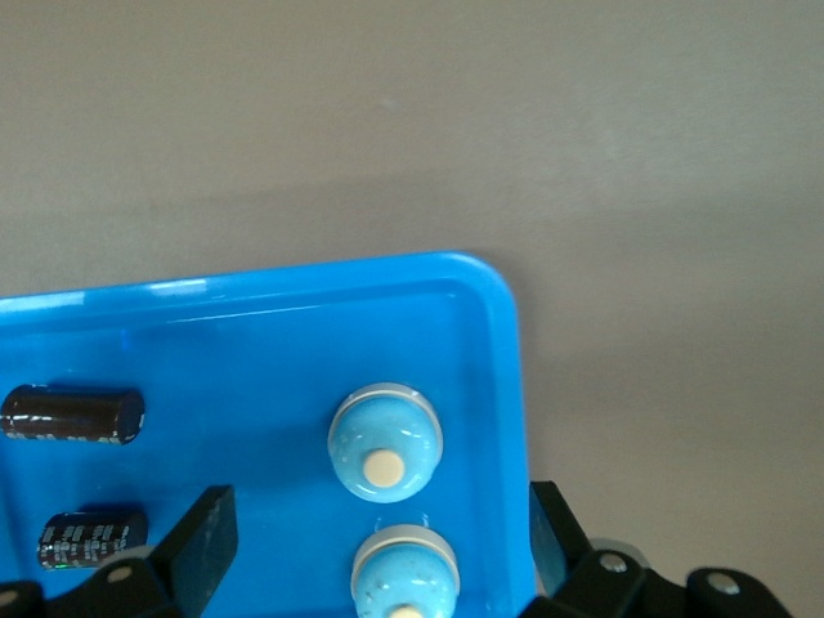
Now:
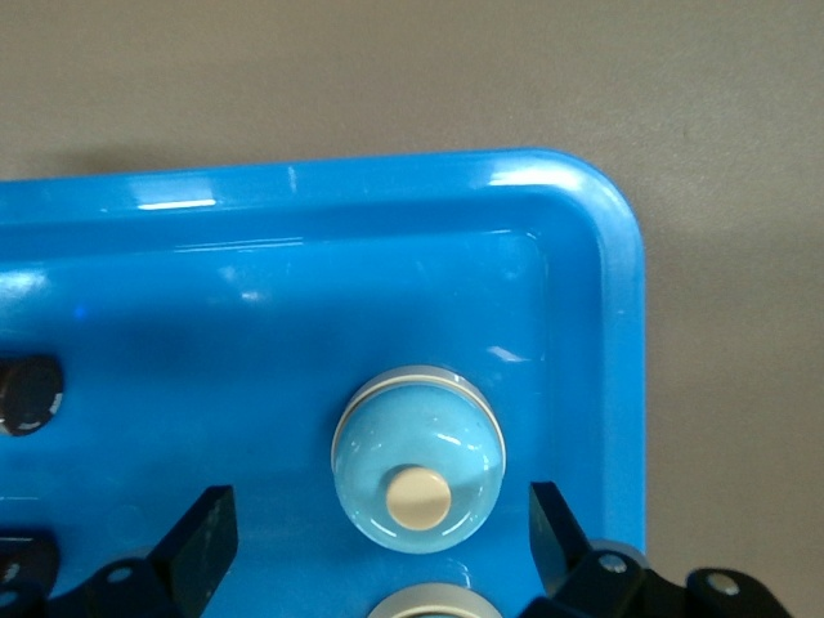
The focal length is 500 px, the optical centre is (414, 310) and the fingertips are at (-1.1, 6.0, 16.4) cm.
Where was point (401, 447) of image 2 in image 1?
[372, 437]
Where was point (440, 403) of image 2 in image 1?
[397, 409]
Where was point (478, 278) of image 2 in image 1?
[417, 325]
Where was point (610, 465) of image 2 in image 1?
[503, 440]
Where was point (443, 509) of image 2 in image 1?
[401, 473]
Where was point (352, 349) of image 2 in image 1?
[337, 373]
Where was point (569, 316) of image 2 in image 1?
[475, 348]
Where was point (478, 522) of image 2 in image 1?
[425, 479]
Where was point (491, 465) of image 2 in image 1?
[430, 445]
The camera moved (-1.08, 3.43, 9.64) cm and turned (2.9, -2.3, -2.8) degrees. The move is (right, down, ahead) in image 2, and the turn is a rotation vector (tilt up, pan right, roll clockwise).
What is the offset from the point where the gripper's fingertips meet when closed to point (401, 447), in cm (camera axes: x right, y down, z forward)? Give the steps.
Same point in image 1: (372, 437)
Lens distortion: small
Corrected for the turn = (372, 437) rotated by (-2.9, 2.3, 2.8) degrees = (385, 462)
Parallax in x = 385 - 401 = -16 px
Pixels from centre = 385 - 414 = -29 px
Depth = (focal length * move right - pixels from centre * move ahead) / parallax = (500 * (-1.08) - (-29) * 9.64) / (-16) = (-540 - (-279.56)) / (-16) = -260.44 / (-16) = 16.3 cm
Right of the camera = (x - centre x) * depth / focal length = (401 - 414) * 16.3 / 500 = -0.4 cm
Down from the camera = (y - centre y) * depth / focal length = (447 - 310) * 16.3 / 500 = 4.5 cm
From the fingertips = (right, down, depth) - fingertips = (-0.4, 4.5, 16.3) - (-1.1, 6.0, 16.4) = (0.7, -1.5, -0.1) cm
Between the fingers? maybe
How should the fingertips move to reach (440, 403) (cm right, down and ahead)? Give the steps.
Same point in image 1: (397, 409)
Lens distortion: small
Corrected for the turn = (397, 409) rotated by (-2.9, 2.3, 2.8) degrees = (412, 435)
Parallax in y = 435 - 403 = 32 px
Pixels from centre = 435 - 310 = 125 px
Depth = (focal length * move down - pixels from centre * move ahead) / parallax = (500 * 3.43 - 125 * 9.64) / 32 = (1715 - 1205) / 32 = 510 / 32 = 15.9 cm
Right of the camera = (x - centre x) * depth / focal length = (440 - 414) * 15.9 / 500 = 0.8 cm
Down from the camera = (y - centre y) * depth / focal length = (403 - 310) * 15.9 / 500 = 3.0 cm
From the fingertips = (right, down, depth) - fingertips = (0.8, 3.0, 15.9) - (-1.1, 6.0, 16.4) = (1.9, -3.0, -0.5) cm
Between the fingers? no
